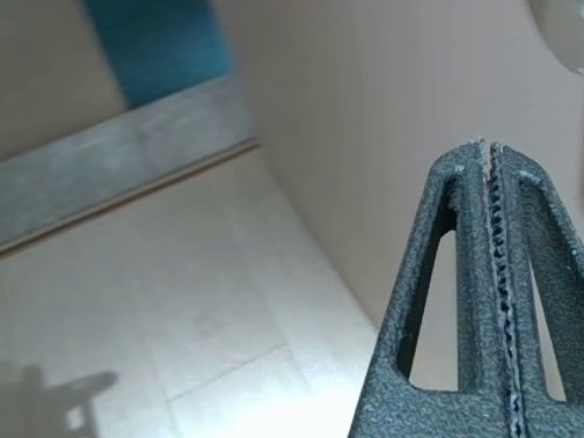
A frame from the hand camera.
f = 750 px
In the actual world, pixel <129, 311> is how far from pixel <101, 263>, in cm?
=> 13.2 centimetres
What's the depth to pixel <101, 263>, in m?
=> 1.427 metres
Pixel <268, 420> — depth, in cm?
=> 113.5 centimetres
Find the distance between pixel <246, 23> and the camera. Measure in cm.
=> 101.5 centimetres
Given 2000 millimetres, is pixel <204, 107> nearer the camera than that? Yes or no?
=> Yes
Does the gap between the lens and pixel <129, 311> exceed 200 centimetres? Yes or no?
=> No
